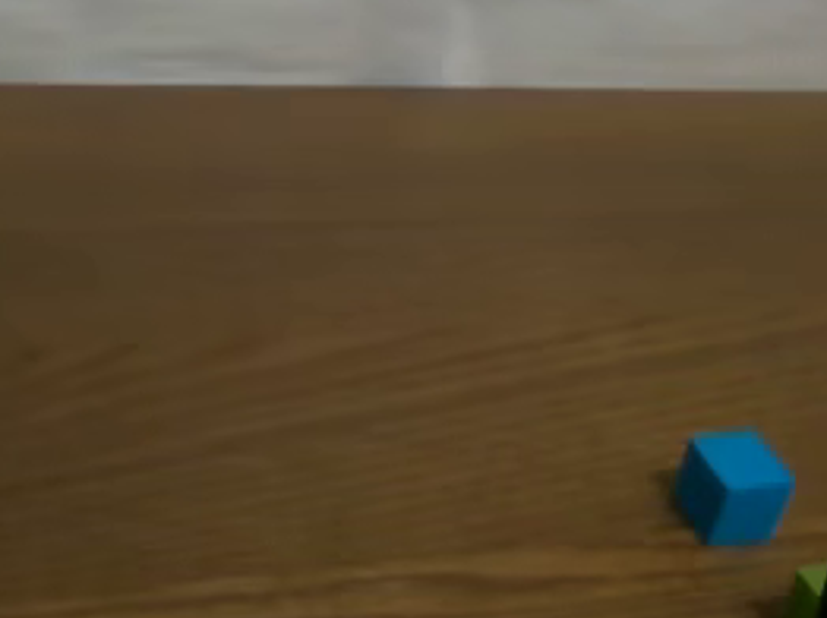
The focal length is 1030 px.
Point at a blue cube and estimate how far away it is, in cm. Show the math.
Pixel: (737, 483)
Edges: (677, 487), (790, 487)
Apparent span = 790 - 677 = 113 px
Physical span ≈ 3.6 cm
Distance from the camera = focal length * physical span / apparent span = 1030 * 3.6 / 113 = 32.8 cm
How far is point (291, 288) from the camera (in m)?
0.461
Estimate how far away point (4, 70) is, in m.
0.623
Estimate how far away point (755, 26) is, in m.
0.718
